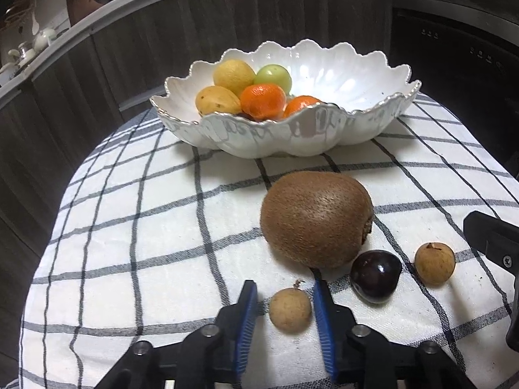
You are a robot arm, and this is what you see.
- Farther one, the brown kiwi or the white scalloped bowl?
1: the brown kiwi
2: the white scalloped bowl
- 2
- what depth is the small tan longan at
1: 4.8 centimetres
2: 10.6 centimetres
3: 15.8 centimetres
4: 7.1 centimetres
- 2
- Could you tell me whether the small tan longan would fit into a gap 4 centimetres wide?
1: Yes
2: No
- 1
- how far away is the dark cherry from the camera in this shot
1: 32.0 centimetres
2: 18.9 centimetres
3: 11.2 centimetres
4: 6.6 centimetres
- 3
